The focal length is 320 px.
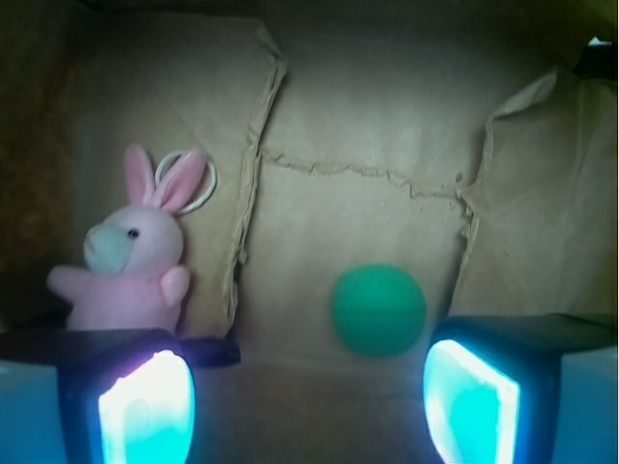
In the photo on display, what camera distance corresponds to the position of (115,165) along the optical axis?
0.15 m

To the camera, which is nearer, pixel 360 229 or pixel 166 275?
pixel 166 275

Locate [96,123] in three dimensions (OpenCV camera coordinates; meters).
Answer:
(-0.096, -0.055, 0.149)

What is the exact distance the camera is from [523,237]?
5.74 inches

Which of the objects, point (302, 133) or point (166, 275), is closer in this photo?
point (166, 275)

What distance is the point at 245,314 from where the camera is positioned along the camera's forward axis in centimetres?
15.2

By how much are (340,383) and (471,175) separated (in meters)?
0.12

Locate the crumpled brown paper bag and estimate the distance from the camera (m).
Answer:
[368, 126], 0.147 m

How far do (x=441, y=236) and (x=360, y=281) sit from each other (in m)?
0.05

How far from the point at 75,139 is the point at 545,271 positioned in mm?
236

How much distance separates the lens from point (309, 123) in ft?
0.48

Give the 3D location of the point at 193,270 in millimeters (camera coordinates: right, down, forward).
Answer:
(-46, 16, 147)

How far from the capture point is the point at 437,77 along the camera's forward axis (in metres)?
0.14

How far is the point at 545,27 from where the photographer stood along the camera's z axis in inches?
5.06

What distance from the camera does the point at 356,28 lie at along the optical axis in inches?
5.57

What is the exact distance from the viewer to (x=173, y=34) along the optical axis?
0.14 m

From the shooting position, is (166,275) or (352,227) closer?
(166,275)

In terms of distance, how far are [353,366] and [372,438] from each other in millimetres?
38
